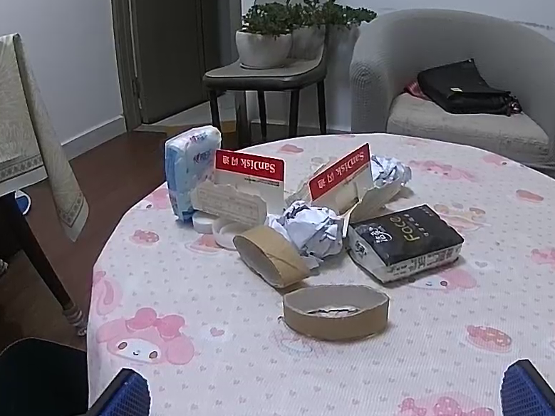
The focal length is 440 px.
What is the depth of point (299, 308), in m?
0.27
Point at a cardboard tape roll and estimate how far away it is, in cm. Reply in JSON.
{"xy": [271, 257], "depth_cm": 28.7}
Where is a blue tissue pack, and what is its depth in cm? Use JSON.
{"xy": [190, 170], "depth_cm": 35.1}
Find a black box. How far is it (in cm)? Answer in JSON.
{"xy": [408, 241], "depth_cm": 30.5}
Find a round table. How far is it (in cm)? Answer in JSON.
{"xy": [468, 367], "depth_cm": 23.4}
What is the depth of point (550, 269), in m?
0.31
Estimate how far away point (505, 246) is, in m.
0.34
